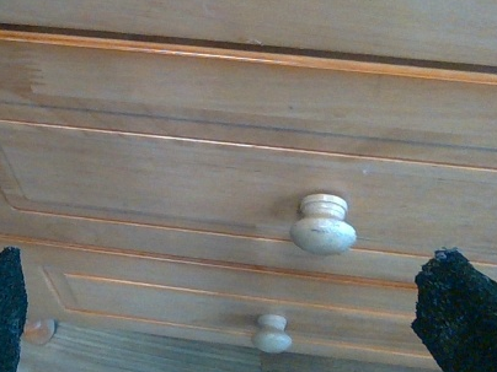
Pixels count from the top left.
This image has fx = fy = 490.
> The top drawer at pixel x=180, y=150 is fixed in place; which horizontal direction should the knob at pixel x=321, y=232 be shifted to reach it?
left
> Quick check: is the knob less than 0.9 cm wide? (Y/N)
N
> The knob remains still. In the picture, must the top drawer at pixel x=180, y=150 travel down or up to get to it?
down
